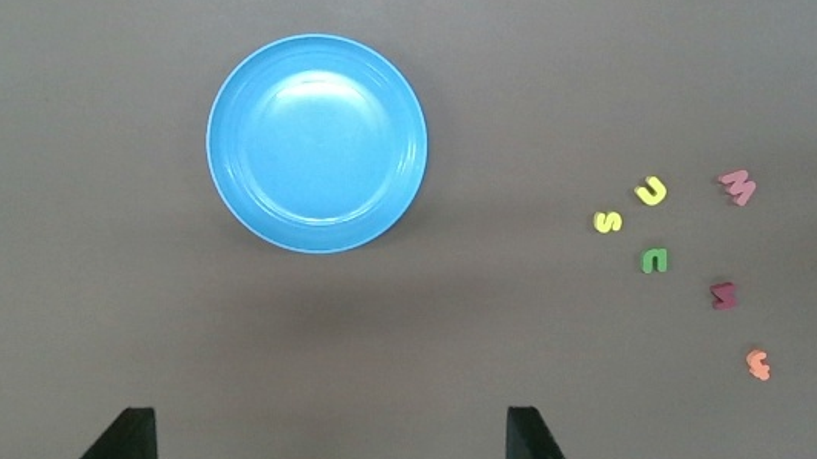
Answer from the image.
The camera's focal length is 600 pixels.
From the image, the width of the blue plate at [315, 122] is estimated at 20 cm.
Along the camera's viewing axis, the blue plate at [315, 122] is 55 cm out.
